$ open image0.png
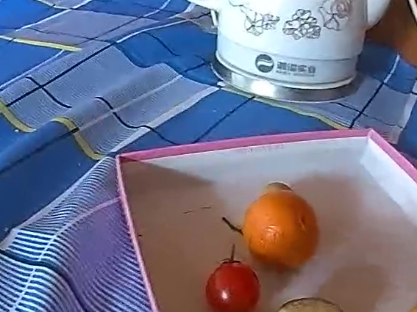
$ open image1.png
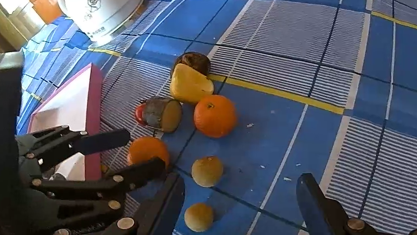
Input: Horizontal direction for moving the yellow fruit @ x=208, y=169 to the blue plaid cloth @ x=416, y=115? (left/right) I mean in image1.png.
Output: Right.
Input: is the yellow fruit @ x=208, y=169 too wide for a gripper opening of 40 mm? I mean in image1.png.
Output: No.
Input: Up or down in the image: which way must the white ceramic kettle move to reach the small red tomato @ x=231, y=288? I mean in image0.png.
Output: Down.
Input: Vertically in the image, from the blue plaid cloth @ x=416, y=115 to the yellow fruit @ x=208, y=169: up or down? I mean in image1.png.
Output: Down.
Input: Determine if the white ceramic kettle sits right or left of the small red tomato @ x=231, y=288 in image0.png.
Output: Right.
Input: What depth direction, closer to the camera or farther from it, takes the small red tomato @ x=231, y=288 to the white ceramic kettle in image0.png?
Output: Farther.
